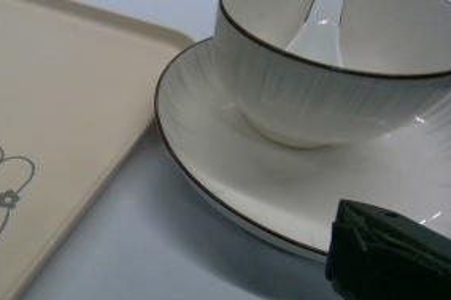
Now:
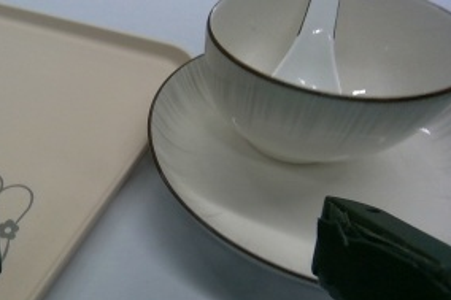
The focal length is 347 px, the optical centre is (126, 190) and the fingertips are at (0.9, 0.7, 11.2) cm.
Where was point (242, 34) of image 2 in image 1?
[252, 16]
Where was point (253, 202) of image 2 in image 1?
[256, 182]
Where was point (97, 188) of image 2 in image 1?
[101, 161]
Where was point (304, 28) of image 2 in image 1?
[311, 17]
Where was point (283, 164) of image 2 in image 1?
[286, 148]
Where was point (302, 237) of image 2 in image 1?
[308, 217]
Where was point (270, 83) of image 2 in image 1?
[284, 57]
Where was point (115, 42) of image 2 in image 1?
[118, 25]
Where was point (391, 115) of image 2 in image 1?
[399, 92]
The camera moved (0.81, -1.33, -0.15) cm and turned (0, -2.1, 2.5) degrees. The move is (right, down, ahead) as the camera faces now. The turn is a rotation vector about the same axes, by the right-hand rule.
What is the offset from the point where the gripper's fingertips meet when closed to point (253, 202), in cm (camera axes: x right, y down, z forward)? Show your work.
In image 1: (256, 182)
Lens distortion: small
Corrected for the turn = (256, 182) rotated by (0, 2.1, -2.5) degrees = (270, 176)
Shift in y = 176 - 202 = -26 px
Pixels from centre = 176 - 190 = -14 px
Depth = (focal length * move down - pixels from centre * move ahead) / shift = (347 * (-1.33) - (-14) * (-0.15)) / (-26) = (-461.51 - 2.1) / (-26) = -463.61 / (-26) = 17.8 cm
Right of the camera = (x - centre x) * depth / focal length = (253 - 126) * 17.8 / 347 = 6.5 cm
Down from the camera = (y - centre y) * depth / focal length = (202 - 190) * 17.8 / 347 = 0.6 cm
From the fingertips = (right, down, depth) - fingertips = (6.5, 0.6, 17.8) - (0.9, 0.7, 11.2) = (5.6, -0.1, 6.6) cm
Between the fingers? no
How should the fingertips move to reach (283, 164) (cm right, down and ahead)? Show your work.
In image 1: (286, 148)
Lens distortion: small
Corrected for the turn = (286, 148) rotated by (0, 2.1, -2.5) degrees = (300, 140)
Shift in y = 140 - 164 = -24 px
Pixels from centre = 140 - 190 = -50 px
Depth = (focal length * move down - pixels from centre * move ahead) / shift = (347 * (-1.33) - (-50) * (-0.15)) / (-24) = (-461.51 - 7.5) / (-24) = -469.01 / (-24) = 19.5 cm
Right of the camera = (x - centre x) * depth / focal length = (283 - 126) * 19.5 / 347 = 8.8 cm
Down from the camera = (y - centre y) * depth / focal length = (164 - 190) * 19.5 / 347 = -1.5 cm
From the fingertips = (right, down, depth) - fingertips = (8.8, -1.5, 19.5) - (0.9, 0.7, 11.2) = (7.9, -2.2, 8.3) cm
Between the fingers? no
